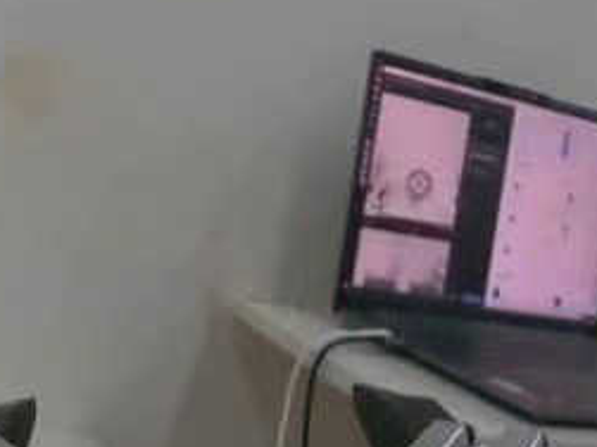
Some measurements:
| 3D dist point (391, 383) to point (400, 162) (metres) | 0.282 |
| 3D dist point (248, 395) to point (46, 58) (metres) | 0.412 |
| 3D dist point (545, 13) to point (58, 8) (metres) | 0.574 |
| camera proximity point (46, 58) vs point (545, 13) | point (46, 58) |
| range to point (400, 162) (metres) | 0.806 |
